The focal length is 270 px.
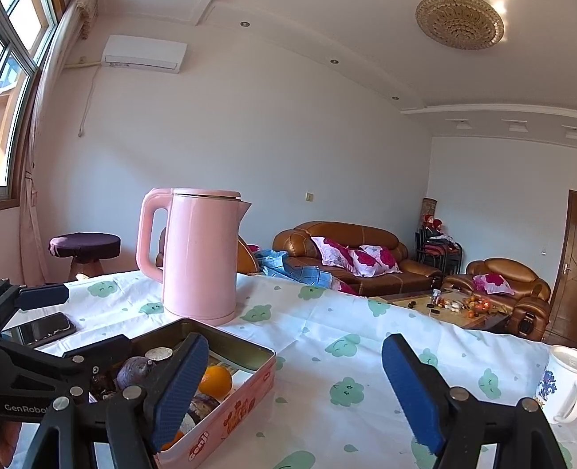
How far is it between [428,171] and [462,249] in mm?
1541

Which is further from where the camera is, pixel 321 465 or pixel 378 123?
pixel 378 123

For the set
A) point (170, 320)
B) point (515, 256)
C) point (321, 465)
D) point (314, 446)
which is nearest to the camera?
point (321, 465)

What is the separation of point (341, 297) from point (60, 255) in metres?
1.929

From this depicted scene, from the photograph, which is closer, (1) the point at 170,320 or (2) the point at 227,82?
(1) the point at 170,320

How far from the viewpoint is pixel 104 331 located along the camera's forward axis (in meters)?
0.331

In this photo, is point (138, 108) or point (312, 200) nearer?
point (138, 108)

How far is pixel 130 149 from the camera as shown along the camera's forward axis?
2.061 m

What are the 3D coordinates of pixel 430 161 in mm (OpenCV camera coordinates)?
(2541, -1375, 4354)

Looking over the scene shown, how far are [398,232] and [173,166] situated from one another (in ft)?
10.961

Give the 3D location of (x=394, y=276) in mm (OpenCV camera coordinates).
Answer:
(1164, 444, 2816)

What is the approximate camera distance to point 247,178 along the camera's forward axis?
8.886ft

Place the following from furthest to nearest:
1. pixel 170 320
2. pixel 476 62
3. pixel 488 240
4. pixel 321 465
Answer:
pixel 488 240, pixel 476 62, pixel 170 320, pixel 321 465

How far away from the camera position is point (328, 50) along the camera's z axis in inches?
101.84

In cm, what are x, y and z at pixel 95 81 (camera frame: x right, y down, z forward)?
(-174.5, -146.3, 172.9)

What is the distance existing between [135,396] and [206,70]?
289.3 centimetres

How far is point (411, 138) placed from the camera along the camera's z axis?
4003mm

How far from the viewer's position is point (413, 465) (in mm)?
169

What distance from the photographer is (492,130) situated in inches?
122.87

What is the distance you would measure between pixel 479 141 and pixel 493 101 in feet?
3.617

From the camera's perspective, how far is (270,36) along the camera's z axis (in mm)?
2413

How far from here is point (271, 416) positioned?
0.785ft

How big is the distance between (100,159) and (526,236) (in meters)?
5.184
